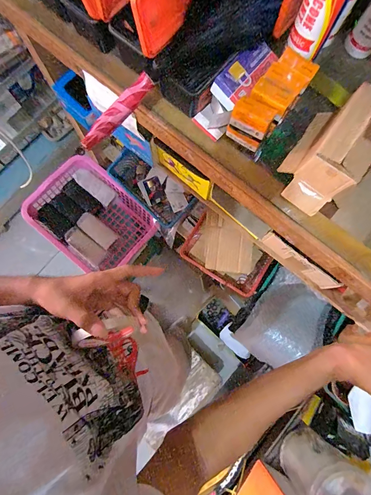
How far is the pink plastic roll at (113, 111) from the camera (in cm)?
37.2
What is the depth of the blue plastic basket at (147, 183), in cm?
95.5
